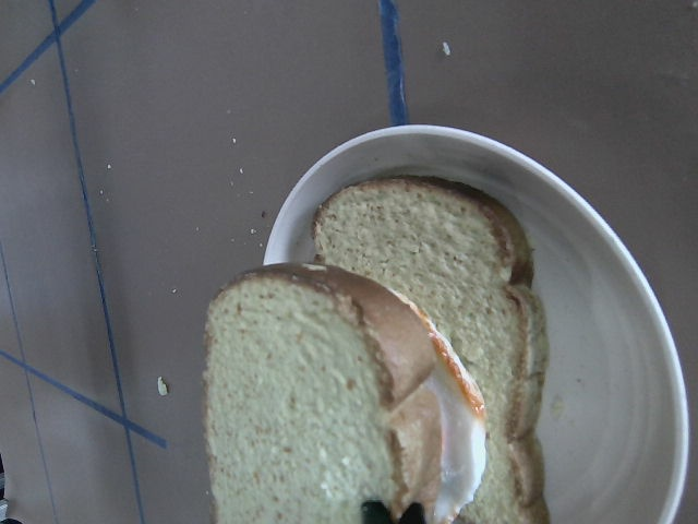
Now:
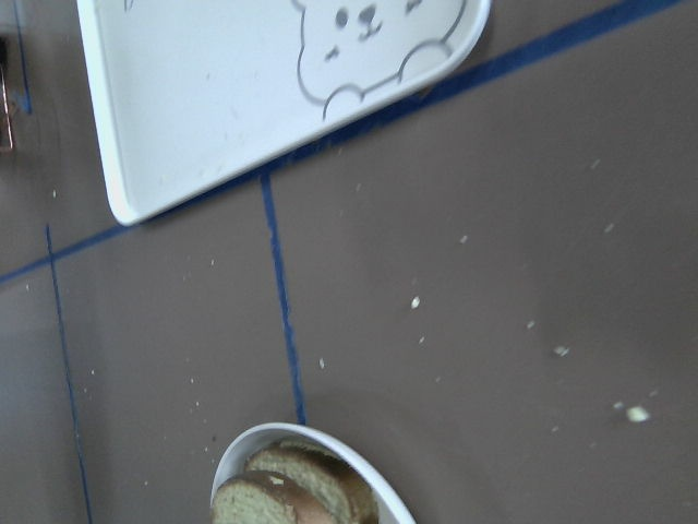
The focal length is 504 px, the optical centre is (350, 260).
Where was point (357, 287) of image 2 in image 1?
out of view
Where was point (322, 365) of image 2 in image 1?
[446, 51]
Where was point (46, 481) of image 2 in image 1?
[64, 312]
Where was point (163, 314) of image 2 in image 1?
[195, 56]
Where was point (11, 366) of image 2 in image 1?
[22, 187]
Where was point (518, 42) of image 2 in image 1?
out of view
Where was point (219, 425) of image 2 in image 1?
[272, 193]
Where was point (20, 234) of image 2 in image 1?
[21, 15]
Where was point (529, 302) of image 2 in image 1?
out of view
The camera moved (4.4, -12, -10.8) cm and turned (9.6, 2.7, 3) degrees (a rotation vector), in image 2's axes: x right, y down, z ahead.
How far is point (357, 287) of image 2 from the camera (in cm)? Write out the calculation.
Same point in image 1: out of view, so can't triangulate
Depth by eye ≈ 30.3 cm
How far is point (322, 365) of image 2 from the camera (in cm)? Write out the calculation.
Same point in image 1: (446, 51)
Lens distortion: small
With the camera's turn undone = (446, 51) rotated by (-9.6, -2.7, -3) degrees = (409, 142)
Disparity in y = 142 − 365 = -223 px
Pixels from centre = 142 − 260 = -118 px
Depth = (focal length × move down − pixels from centre × move ahead) / disparity = (504 × (-12) − (-118) × (-10.8)) / (-223) = (-6048 − 1274.4) / (-223) = -7322.4 / (-223) = 32.8 cm
